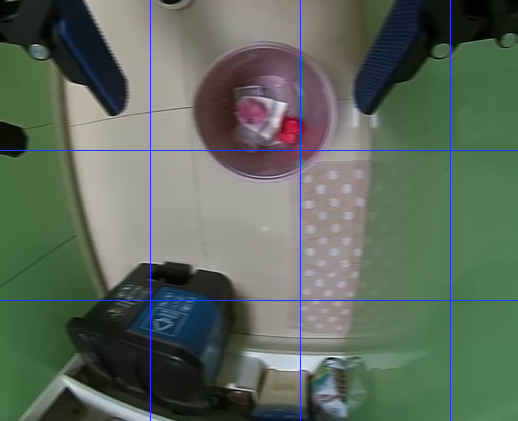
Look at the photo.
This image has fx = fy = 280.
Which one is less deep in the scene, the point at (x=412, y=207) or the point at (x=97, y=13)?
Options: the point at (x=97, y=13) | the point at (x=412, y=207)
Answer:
the point at (x=412, y=207)
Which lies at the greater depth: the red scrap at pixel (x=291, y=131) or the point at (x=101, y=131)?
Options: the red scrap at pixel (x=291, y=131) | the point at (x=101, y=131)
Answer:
the point at (x=101, y=131)
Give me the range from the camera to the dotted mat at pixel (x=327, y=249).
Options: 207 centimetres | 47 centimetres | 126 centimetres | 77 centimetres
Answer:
77 centimetres
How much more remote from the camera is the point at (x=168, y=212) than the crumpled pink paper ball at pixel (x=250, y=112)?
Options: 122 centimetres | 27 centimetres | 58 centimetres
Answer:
27 centimetres
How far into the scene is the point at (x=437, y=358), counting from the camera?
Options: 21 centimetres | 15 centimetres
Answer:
21 centimetres
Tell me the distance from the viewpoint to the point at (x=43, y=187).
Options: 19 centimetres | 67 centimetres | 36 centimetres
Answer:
67 centimetres
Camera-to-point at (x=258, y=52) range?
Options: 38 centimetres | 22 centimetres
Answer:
38 centimetres
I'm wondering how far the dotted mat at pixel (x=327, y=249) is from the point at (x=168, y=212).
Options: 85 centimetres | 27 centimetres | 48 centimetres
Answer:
48 centimetres
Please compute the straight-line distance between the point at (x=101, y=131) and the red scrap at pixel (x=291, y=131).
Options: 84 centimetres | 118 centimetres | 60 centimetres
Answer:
60 centimetres
